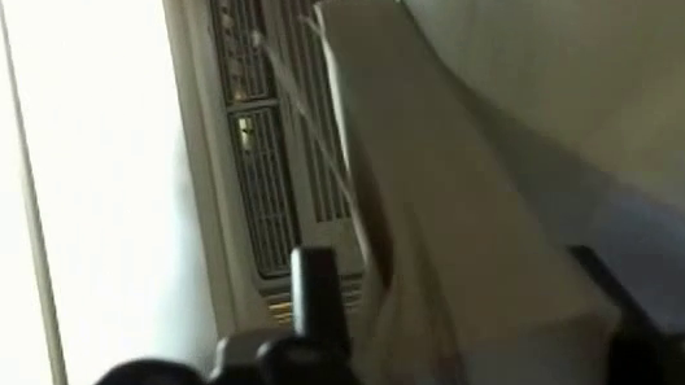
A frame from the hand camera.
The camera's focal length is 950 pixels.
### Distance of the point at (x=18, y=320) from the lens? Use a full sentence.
The point at (x=18, y=320) has a depth from the camera of 1.24 m.

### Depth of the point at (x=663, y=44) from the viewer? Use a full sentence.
The point at (x=663, y=44) sits 0.16 m from the camera.

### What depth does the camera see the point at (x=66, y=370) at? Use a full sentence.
Along the camera's viewing axis, the point at (x=66, y=370) is 1.21 m out.

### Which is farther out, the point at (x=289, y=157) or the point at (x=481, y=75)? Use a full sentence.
Of the point at (x=289, y=157) and the point at (x=481, y=75), the one with the larger depth is the point at (x=289, y=157).

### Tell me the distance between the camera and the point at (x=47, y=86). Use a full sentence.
In this image, the depth of the point at (x=47, y=86) is roughly 1.22 m.

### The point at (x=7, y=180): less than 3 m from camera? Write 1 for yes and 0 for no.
1

